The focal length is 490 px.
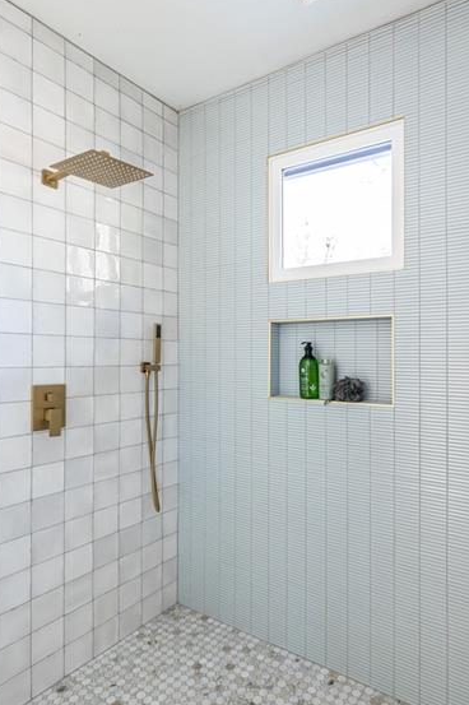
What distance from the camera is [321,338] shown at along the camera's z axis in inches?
80.9

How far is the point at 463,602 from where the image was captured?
1658mm

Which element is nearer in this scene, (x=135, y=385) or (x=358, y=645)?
(x=358, y=645)

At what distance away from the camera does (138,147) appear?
2.27 meters

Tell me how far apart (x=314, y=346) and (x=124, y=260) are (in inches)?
36.5

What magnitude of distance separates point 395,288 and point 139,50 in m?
1.44

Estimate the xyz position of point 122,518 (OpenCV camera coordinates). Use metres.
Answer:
(-0.48, 0.72, 2.25)

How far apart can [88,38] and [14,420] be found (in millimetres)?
1504

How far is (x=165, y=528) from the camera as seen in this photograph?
2.46m

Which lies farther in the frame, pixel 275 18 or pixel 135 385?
pixel 135 385

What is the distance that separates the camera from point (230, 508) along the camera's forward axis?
2.30 meters

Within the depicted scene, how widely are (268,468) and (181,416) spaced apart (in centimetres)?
56

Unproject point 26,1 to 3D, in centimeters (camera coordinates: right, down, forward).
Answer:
(-75, -126, 173)

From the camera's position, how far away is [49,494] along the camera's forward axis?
1.94m

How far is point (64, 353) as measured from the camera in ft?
6.47

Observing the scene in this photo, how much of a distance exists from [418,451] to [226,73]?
1.79 metres

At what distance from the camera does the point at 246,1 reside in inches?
65.9

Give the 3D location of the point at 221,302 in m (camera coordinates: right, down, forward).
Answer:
(-0.06, -0.24, 2.31)

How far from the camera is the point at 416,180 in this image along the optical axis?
5.58 feet

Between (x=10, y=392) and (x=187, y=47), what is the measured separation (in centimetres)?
152

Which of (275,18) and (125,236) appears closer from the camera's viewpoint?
(275,18)
